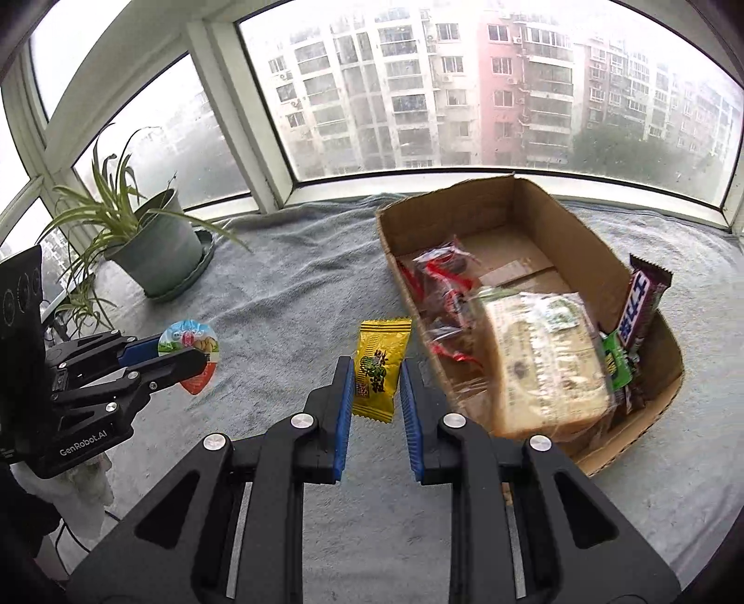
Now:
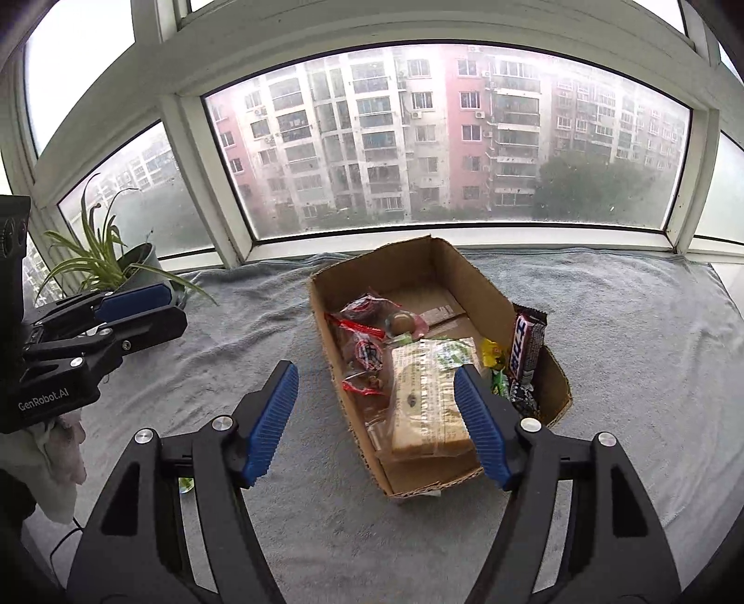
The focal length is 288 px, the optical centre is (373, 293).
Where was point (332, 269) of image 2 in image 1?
[400, 206]
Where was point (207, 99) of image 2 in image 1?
[242, 25]
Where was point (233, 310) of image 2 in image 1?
[272, 259]
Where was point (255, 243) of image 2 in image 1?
[296, 185]
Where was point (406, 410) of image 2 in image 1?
[520, 383]
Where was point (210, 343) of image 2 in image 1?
[243, 298]
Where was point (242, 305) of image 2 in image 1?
[282, 253]
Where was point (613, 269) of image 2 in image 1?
[682, 238]
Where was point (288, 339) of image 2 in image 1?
[344, 291]
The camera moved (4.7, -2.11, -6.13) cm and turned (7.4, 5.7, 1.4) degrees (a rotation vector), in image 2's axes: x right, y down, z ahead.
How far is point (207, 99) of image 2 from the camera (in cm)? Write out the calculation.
Match in image 1: (242, 25)
Lens distortion: too large to triangulate
Depth by eye ≈ 29.9 cm
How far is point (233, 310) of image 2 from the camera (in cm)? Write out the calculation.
Match in image 1: (272, 259)
Lens distortion: too large to triangulate
Depth by eye ≈ 39.5 cm
